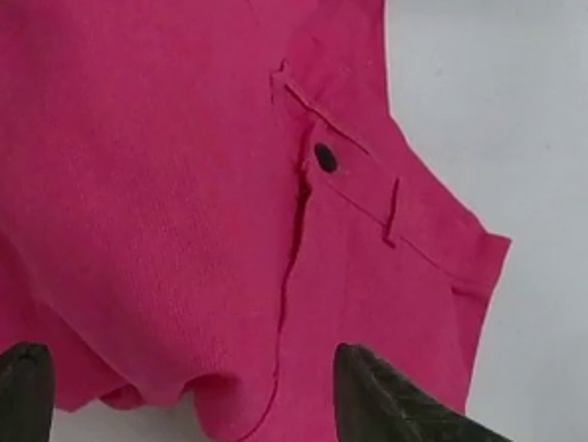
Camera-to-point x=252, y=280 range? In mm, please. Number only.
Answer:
349
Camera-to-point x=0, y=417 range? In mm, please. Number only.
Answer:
108
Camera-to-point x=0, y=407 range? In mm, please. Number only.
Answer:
108
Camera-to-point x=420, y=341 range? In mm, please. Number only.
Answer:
510
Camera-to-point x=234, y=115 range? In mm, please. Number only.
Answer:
394
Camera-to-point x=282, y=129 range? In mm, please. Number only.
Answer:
485
